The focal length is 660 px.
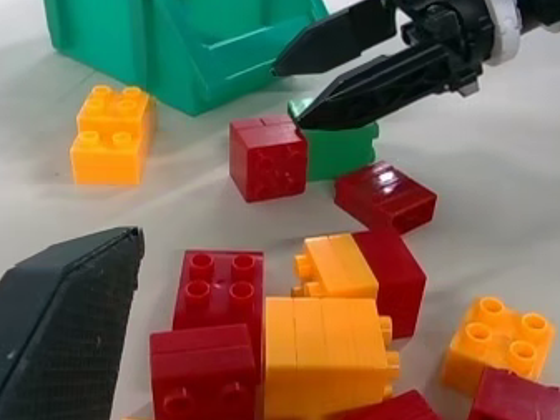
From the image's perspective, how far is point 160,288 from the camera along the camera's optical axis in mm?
283

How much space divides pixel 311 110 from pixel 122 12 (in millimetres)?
157

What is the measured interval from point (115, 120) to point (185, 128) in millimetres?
55

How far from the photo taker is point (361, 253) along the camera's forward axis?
10.23 inches

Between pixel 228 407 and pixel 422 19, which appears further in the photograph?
pixel 422 19

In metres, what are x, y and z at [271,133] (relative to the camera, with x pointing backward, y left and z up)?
(-0.329, 0.004, 0.038)

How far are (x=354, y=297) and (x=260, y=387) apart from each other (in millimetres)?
50

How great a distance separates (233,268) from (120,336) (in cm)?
16.4

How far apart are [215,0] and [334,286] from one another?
33.2 centimetres

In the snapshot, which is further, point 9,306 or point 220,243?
point 220,243

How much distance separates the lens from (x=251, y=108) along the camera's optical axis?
0.420 metres

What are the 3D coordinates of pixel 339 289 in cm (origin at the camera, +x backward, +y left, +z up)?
(-24.1, -2.2, -2.9)

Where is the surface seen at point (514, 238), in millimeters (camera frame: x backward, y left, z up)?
(-319, -117, -14)

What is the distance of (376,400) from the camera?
21.4 centimetres

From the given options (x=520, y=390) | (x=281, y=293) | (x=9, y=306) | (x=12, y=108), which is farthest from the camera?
(x=12, y=108)

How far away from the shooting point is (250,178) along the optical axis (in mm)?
327

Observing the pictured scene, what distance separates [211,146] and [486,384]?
22.3cm

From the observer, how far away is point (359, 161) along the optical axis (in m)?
0.353

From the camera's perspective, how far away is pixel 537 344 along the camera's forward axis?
236mm

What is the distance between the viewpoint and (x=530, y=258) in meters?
0.308

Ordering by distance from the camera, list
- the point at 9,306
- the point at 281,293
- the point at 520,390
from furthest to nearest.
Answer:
the point at 281,293 > the point at 520,390 > the point at 9,306

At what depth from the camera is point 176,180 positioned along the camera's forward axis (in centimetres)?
35.1

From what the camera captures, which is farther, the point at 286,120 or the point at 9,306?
the point at 286,120
